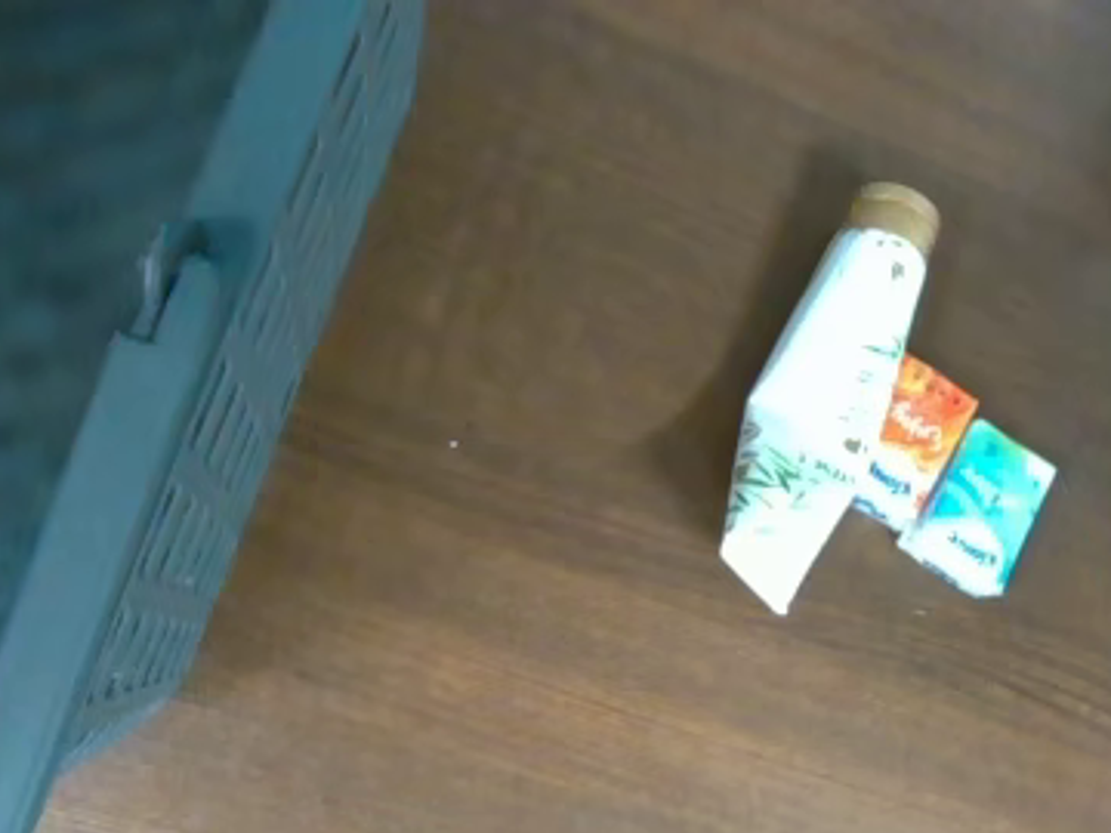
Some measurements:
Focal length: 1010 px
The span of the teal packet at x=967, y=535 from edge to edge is 5.0 centimeters.
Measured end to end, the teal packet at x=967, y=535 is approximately 7.7 centimeters.
